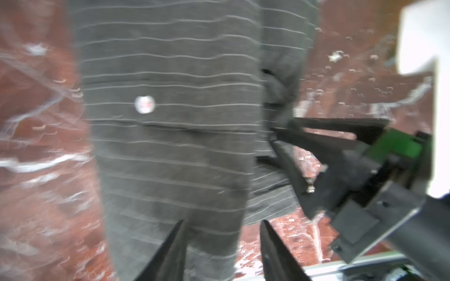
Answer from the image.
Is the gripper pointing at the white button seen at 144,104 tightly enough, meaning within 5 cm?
No.
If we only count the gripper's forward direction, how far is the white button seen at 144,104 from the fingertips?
5.3 cm.
